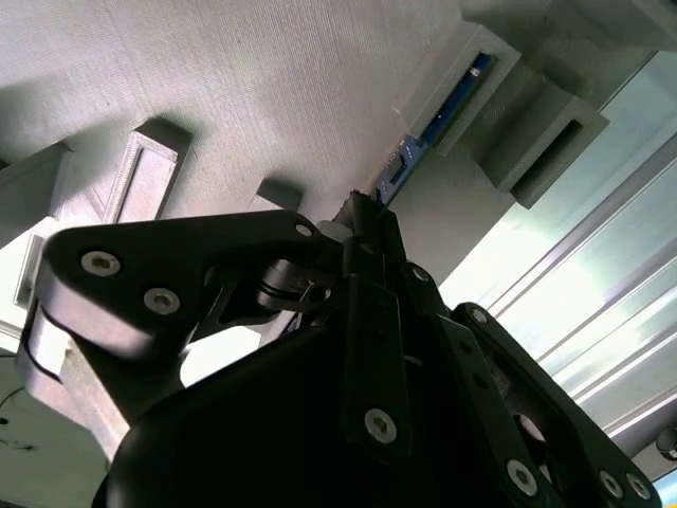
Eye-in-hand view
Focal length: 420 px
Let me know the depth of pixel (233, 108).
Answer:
14.8 cm.
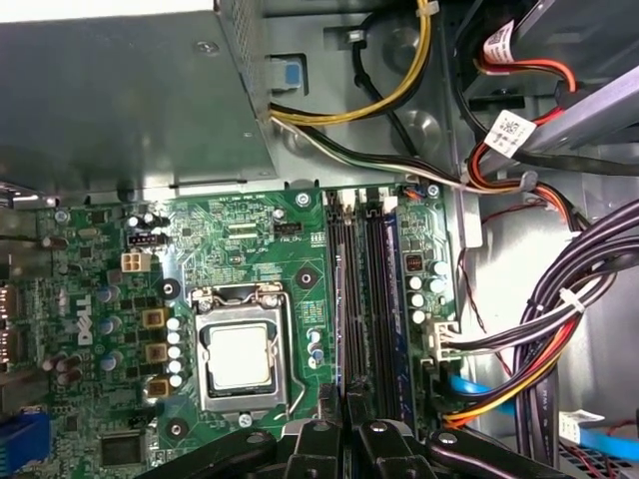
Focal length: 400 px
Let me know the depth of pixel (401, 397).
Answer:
20.0 cm.
